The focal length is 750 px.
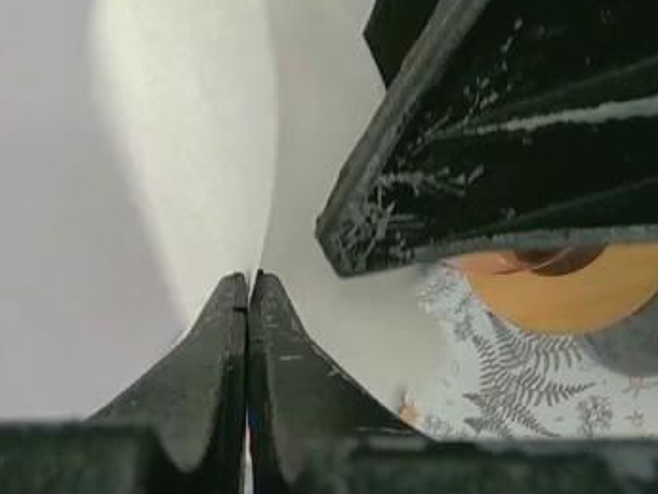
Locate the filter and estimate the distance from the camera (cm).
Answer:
(206, 98), 15.4 cm

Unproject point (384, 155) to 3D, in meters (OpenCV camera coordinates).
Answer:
(0.009, -0.016, 0.130)

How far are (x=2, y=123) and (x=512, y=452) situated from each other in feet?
2.138

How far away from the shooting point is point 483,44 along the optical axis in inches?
4.56

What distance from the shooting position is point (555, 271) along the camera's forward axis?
16.41 inches

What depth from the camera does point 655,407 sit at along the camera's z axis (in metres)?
0.500

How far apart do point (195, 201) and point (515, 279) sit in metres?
0.303

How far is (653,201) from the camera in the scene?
12.4cm

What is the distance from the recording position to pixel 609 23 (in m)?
0.111

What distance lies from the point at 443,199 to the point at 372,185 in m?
0.012

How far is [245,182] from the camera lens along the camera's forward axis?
0.154 meters

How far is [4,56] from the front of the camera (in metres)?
0.587

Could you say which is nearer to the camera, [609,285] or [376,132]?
[376,132]

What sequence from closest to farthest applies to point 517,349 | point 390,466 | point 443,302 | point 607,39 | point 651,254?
1. point 390,466
2. point 607,39
3. point 651,254
4. point 517,349
5. point 443,302

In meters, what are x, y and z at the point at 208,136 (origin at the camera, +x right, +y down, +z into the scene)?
(-0.025, -0.023, 0.155)

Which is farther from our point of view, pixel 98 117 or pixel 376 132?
pixel 98 117

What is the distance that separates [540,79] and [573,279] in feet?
1.015

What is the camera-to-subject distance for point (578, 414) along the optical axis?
52.5 cm
